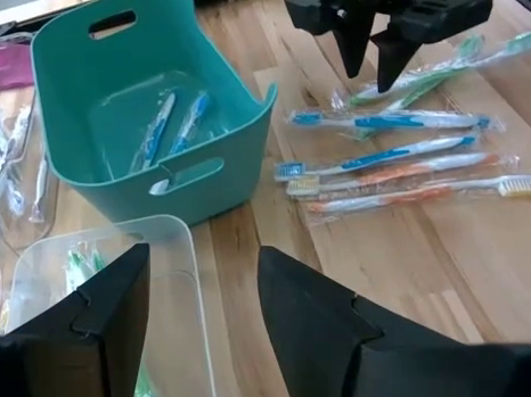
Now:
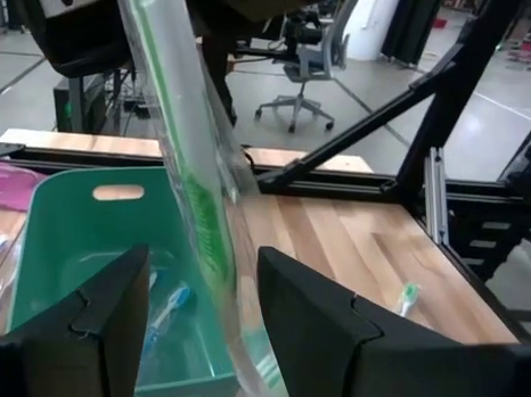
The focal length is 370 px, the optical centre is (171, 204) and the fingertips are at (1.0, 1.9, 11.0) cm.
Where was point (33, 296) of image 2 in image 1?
[71, 148]
